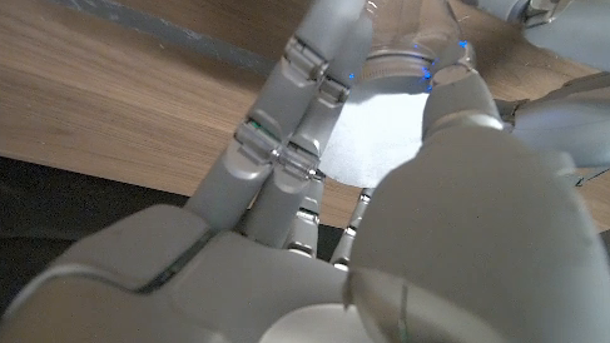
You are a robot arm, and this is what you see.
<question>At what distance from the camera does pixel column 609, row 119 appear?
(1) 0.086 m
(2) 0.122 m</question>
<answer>(2)</answer>
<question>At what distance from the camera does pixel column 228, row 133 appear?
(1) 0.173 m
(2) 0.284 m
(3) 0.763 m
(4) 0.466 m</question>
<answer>(2)</answer>
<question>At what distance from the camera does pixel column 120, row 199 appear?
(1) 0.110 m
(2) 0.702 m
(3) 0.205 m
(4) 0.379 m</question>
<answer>(4)</answer>
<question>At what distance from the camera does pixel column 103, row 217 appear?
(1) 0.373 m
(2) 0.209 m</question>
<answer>(1)</answer>
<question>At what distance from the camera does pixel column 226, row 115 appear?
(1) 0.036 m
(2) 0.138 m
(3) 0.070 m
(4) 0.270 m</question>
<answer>(4)</answer>
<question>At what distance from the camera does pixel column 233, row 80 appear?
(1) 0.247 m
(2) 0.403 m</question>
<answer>(1)</answer>
